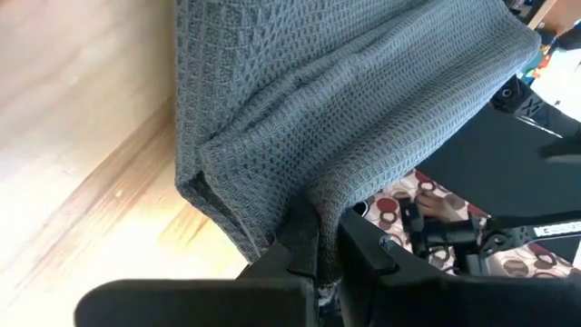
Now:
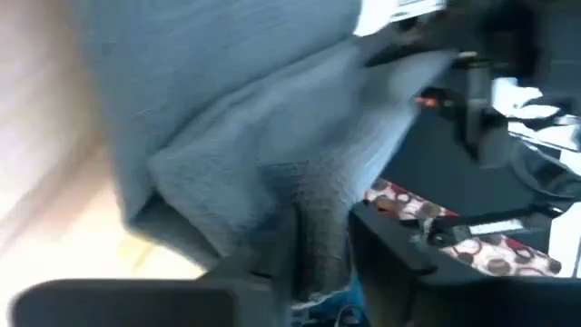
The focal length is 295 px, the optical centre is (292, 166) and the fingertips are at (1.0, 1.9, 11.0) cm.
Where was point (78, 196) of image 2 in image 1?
[151, 165]
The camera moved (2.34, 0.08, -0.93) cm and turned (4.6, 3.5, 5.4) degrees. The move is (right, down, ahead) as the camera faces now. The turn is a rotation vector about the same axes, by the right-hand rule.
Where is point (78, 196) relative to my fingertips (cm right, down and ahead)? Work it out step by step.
In image 1: (151, 165)
Lens distortion: small
With the camera's turn undone = (151, 165) rotated by (-4.6, -3.5, -5.4) degrees = (129, 204)
Shift in x = 129 - 78 = 51 px
Pixels from centre = 129 - 292 = -163 px
Depth = (focal length * move right - pixels from centre * move ahead) / shift = (295 * 2.34 - (-163) * (-0.93)) / 51 = (690.3 - 151.59) / 51 = 538.71 / 51 = 10.6 cm
Right of the camera = (x - centre x) * depth / focal length = (78 - 292) * 10.6 / 295 = -7.7 cm
Down from the camera = (y - centre y) * depth / focal length = (196 - 166) * 10.6 / 295 = 1.1 cm
Offset = (right, down, depth) - fingertips = (-7.7, 1.1, 10.6) - (1.0, 1.9, 11.0) = (-8.7, -0.8, -0.4) cm
Between the fingers? no
